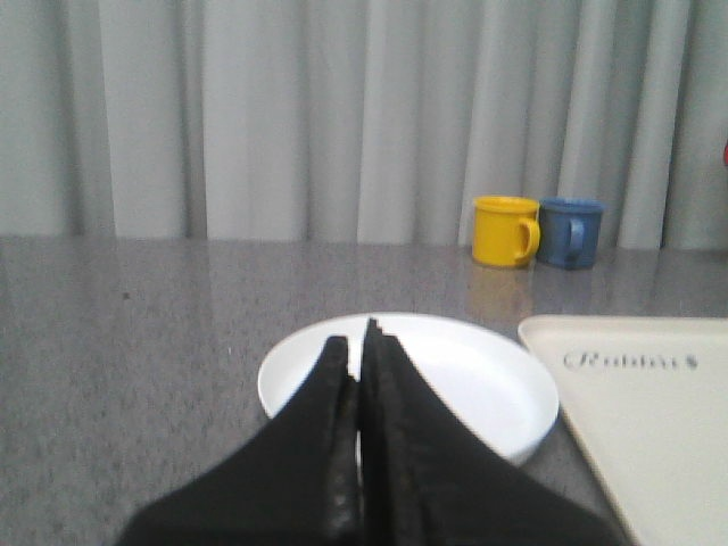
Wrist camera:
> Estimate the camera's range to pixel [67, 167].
0.729 metres.
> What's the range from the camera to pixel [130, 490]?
0.275 metres.
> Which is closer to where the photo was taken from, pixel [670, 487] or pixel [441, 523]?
Pixel [441, 523].
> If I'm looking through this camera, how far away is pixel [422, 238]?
0.753 metres.
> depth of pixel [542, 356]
0.423 metres.
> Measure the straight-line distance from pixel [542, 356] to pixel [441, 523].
0.393 metres.
